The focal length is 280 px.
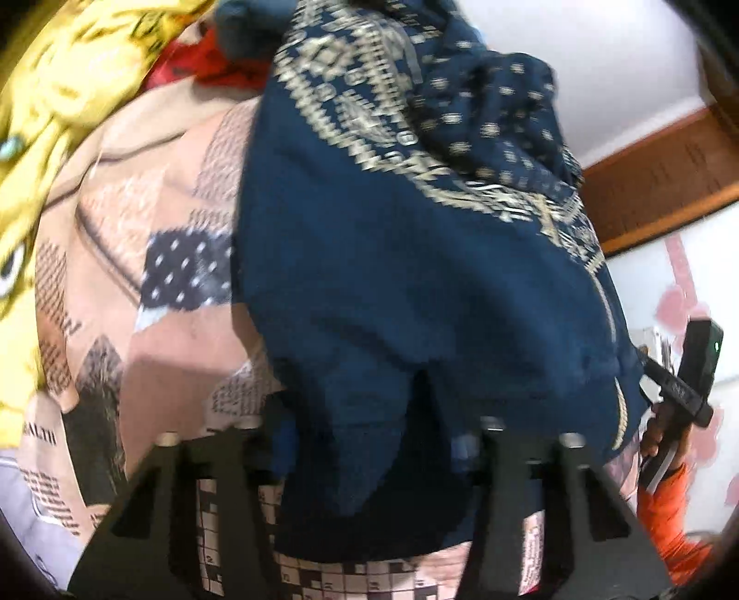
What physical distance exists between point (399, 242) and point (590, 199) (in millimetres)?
2264

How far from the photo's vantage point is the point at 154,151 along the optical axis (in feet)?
0.37

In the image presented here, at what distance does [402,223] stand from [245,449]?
0.11m

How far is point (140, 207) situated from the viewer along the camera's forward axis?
10.8 cm

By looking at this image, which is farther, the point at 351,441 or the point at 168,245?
the point at 168,245

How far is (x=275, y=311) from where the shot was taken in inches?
4.08

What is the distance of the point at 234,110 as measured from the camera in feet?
0.47

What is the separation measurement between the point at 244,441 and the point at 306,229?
8.2 centimetres

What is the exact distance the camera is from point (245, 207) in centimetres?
11.5

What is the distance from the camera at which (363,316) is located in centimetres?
10.5

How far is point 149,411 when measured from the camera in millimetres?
93

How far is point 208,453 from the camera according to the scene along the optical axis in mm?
59

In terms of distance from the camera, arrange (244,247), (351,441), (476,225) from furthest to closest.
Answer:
(476,225), (244,247), (351,441)

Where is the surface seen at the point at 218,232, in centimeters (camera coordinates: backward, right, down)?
(-12.6, -7.7, -3.2)

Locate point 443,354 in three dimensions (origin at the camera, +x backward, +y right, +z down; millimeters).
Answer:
(-110, 29, 23)

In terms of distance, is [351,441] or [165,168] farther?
[165,168]
